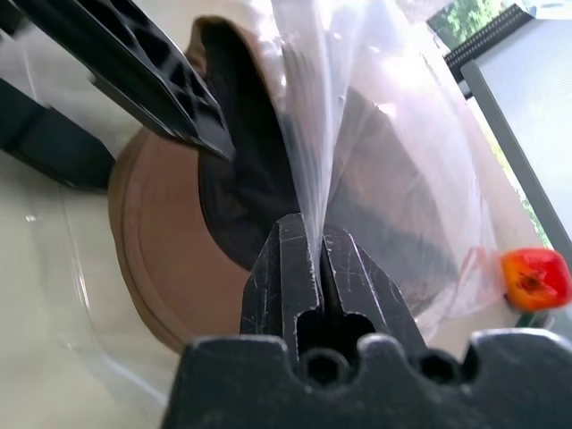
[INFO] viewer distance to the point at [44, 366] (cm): 13
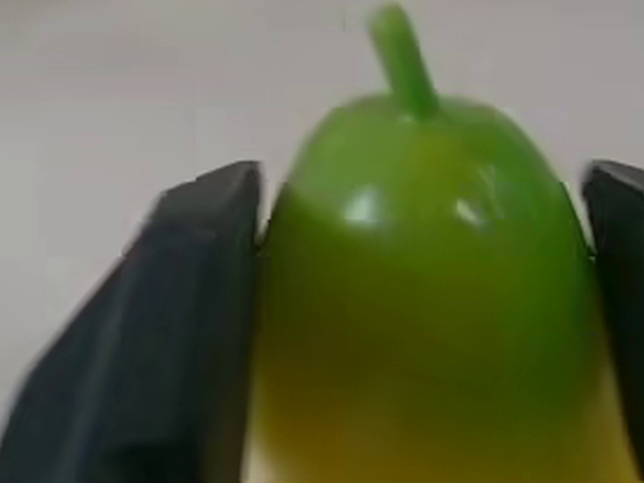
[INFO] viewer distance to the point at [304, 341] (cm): 9
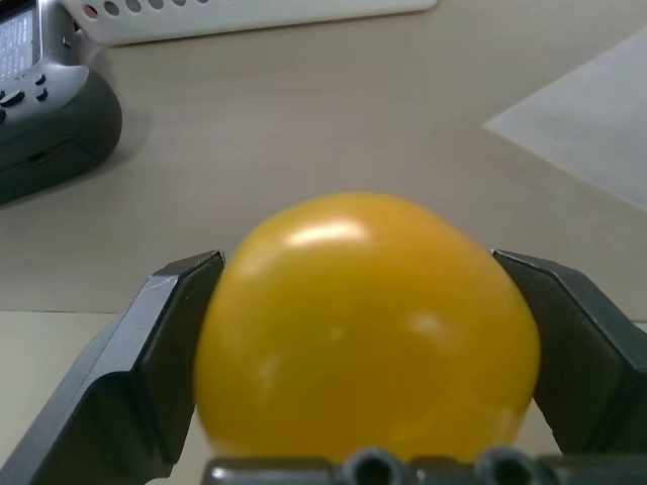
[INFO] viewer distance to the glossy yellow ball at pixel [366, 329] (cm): 6
